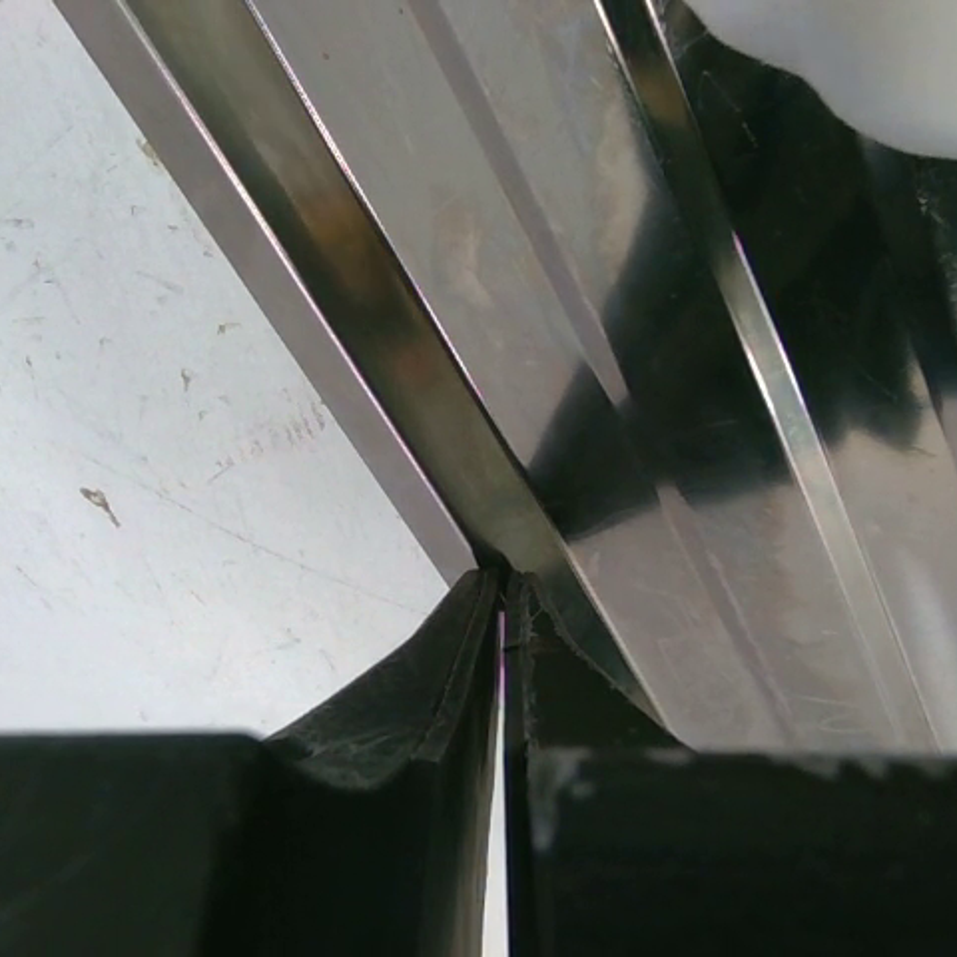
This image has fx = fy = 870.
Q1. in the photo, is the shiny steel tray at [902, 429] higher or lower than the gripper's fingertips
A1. higher

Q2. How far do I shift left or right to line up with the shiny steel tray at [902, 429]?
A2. right by 55 millimetres

